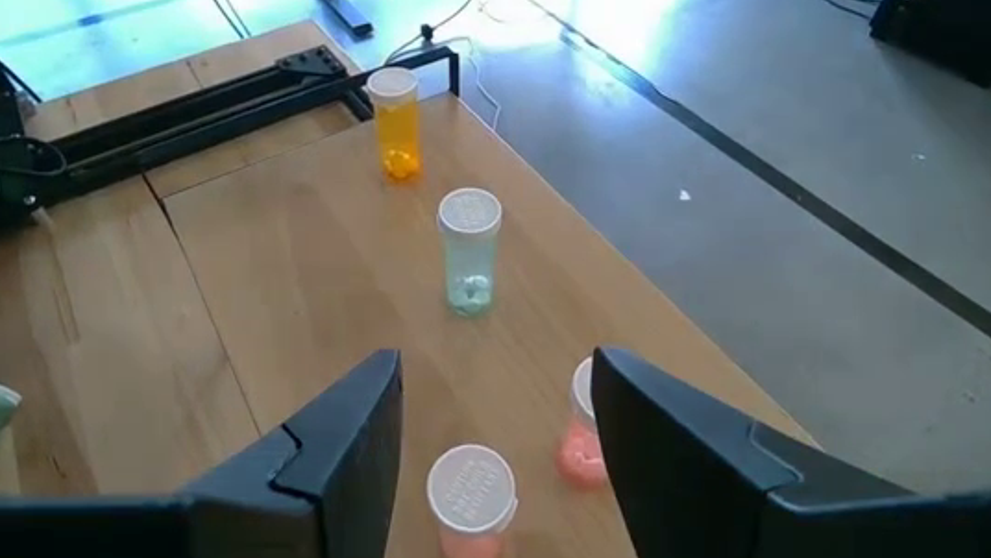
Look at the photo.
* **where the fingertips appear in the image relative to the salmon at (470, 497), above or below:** above
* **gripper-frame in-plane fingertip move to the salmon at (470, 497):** 5 millimeters to the left, 68 millimeters down
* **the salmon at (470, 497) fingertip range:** 82 millimeters
